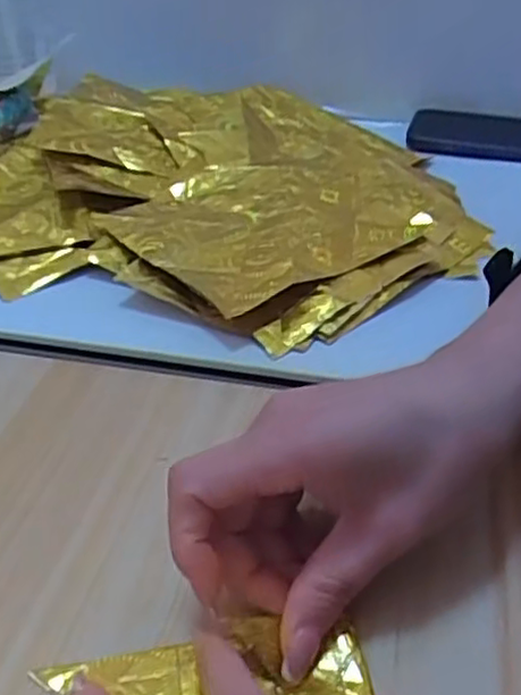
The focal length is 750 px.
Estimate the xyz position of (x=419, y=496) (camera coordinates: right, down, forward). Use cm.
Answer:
(5.0, 4.7, 23.7)

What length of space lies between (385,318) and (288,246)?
65mm

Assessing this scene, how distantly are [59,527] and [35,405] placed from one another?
7.8 cm

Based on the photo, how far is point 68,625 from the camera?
0.842ft

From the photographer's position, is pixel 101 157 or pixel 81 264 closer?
pixel 81 264

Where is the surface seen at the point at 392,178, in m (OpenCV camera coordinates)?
(0.085, -0.109, 0.488)

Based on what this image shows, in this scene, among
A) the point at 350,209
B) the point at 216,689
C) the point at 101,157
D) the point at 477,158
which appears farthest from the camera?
the point at 477,158

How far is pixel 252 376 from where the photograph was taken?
14.12 inches

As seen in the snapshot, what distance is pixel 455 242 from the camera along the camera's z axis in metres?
0.441

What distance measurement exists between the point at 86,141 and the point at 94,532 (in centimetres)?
30.7

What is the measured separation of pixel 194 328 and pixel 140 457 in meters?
0.086

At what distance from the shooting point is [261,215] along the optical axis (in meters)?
0.443

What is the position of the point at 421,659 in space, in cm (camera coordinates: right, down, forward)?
(5.2, 10.2, 24.5)

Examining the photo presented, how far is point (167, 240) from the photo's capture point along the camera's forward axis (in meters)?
0.425

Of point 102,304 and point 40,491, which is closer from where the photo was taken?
point 40,491

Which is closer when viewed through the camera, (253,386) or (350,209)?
(253,386)

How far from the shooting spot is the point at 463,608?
259 millimetres

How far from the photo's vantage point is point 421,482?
0.773 ft

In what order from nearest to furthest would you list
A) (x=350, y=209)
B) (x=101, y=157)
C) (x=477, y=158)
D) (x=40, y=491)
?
(x=40, y=491) < (x=350, y=209) < (x=101, y=157) < (x=477, y=158)

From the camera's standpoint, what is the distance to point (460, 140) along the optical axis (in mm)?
602

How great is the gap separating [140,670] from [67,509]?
0.272 ft

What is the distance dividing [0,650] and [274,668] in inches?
3.68

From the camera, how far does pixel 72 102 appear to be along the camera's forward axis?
21.25 inches
